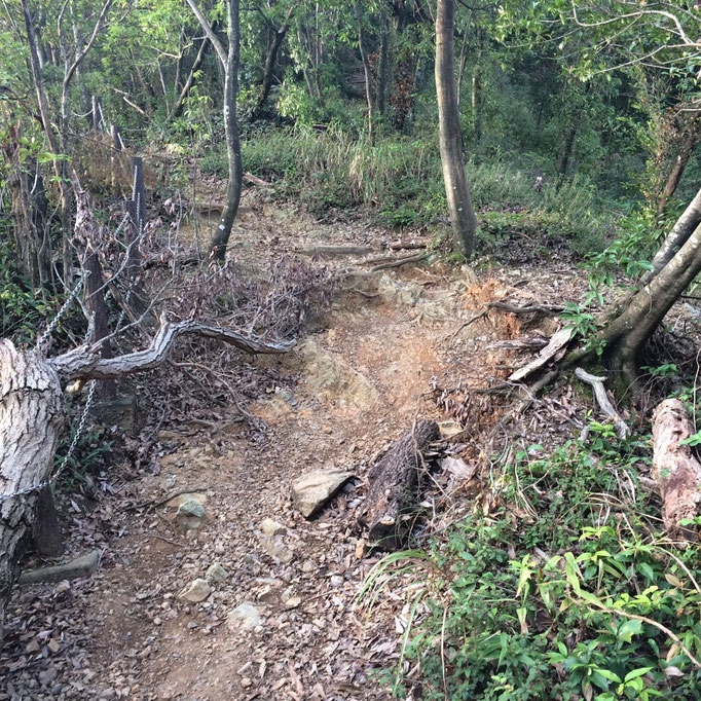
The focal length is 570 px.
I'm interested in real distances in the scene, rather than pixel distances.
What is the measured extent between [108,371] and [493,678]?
282 centimetres

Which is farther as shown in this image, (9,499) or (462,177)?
(462,177)

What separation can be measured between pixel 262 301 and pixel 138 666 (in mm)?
3738

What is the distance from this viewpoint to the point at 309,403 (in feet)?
18.0

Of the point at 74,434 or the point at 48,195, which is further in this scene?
the point at 48,195

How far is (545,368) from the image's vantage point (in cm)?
430

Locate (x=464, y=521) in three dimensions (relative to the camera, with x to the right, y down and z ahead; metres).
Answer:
(0.67, 1.00, 3.34)

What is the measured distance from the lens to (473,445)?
13.4ft

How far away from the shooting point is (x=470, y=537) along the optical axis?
3166 millimetres

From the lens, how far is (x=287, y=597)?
3459 millimetres

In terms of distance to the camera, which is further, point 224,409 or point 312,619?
point 224,409

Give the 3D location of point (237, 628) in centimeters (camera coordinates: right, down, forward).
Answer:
(-65, 159, 327)

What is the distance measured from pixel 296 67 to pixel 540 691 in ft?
42.7

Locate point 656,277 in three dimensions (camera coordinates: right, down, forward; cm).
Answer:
(215, -52, 400)

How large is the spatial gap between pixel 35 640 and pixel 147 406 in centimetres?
223

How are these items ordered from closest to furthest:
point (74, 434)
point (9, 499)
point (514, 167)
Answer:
point (9, 499) → point (74, 434) → point (514, 167)

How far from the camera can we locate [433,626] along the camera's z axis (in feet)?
9.05

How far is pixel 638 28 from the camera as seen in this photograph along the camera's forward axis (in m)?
5.43

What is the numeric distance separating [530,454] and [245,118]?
10936mm

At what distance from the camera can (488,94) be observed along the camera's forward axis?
1312cm

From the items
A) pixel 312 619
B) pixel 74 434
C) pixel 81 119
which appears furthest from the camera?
pixel 81 119

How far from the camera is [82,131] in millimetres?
8891

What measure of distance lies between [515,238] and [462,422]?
345cm
